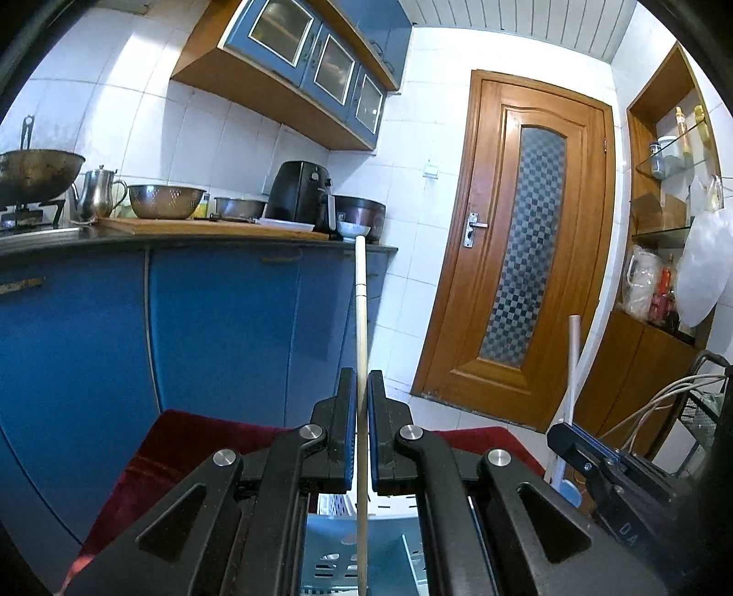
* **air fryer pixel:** <300, 193>
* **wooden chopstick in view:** true
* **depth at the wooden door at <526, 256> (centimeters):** 120.8
